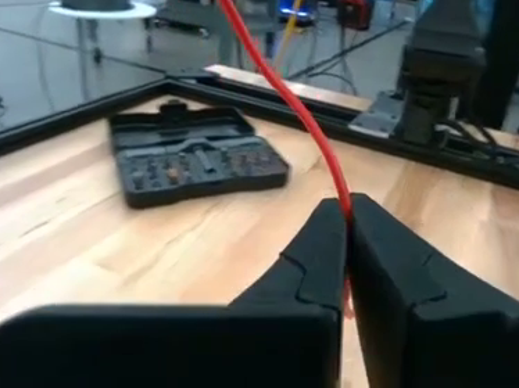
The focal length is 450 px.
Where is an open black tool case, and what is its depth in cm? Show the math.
Pixel: (196, 155)
Opposite edges: (116, 161), (264, 138)
Apparent size = √((264 − 116)² + (161 − 138)²) = 150 px
Actual size ≈ 15.4 cm
Depth = focal length × actual size / apparent size = 450 × 15.4 / 150 = 46.2 cm
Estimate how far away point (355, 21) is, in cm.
415.0
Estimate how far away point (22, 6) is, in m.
4.071
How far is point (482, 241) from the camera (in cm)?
40.2
